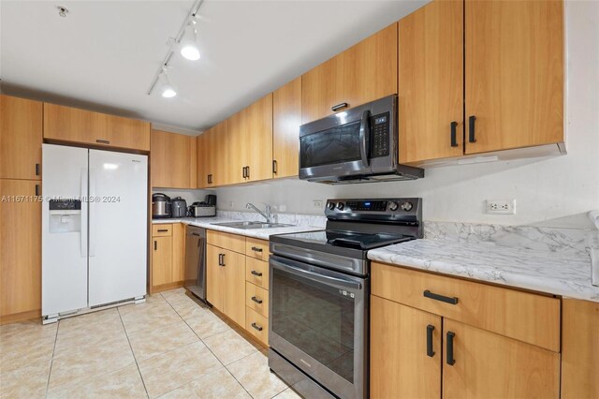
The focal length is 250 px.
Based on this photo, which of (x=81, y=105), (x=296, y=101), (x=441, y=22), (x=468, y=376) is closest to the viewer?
(x=468, y=376)

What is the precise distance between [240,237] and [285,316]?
0.80 metres

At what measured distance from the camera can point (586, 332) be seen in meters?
0.72

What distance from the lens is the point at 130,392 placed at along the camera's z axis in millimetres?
1553

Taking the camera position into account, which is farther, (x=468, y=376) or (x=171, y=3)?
(x=171, y=3)

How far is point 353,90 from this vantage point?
5.32 ft

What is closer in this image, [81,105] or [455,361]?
[455,361]

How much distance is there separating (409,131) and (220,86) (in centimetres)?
194

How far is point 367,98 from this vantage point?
1547 millimetres

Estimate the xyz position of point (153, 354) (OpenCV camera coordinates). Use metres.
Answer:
(-1.12, 1.19, 1.94)

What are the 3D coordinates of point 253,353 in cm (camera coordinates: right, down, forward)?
(-36, 119, 196)

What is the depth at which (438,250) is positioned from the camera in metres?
1.24

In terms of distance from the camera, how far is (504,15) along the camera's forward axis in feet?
3.51

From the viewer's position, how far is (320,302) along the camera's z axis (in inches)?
55.7

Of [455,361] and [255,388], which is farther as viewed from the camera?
[255,388]

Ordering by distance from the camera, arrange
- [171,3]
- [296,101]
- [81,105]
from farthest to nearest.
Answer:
[81,105] → [296,101] → [171,3]

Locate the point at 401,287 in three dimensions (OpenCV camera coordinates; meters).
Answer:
(0.45, 0.38, 1.11)

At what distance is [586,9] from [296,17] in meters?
1.42

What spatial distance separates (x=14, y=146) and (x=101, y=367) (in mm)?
2236

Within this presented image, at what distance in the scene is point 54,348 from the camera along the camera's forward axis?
6.64ft

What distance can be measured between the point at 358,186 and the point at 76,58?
248 centimetres

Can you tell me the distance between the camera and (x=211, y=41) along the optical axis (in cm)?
181

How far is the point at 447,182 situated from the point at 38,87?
12.3 ft
